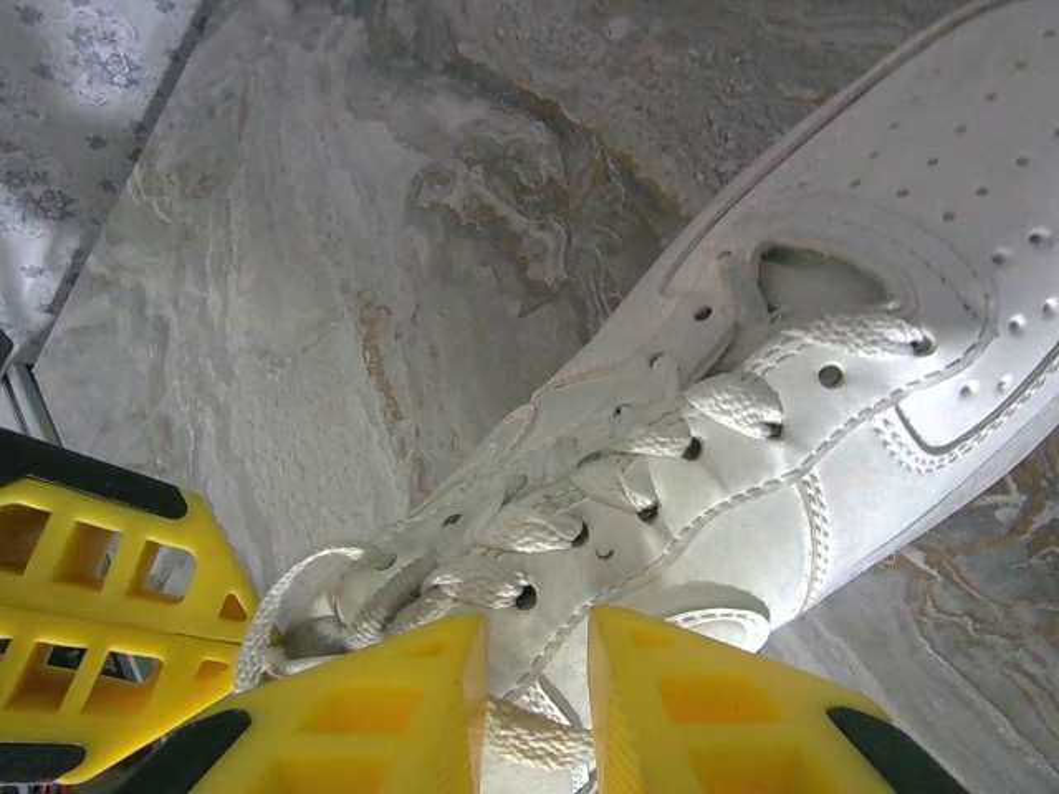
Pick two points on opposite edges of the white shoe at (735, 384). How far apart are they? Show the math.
True size ≈ 8.3 cm
Endpoints: (638, 287), (898, 546)
Size in the image = sqrt((898 - 638)^2 + (546 - 287)^2) = 367 px
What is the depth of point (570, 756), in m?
0.100
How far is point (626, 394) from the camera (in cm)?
13.0
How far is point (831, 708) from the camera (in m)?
0.063
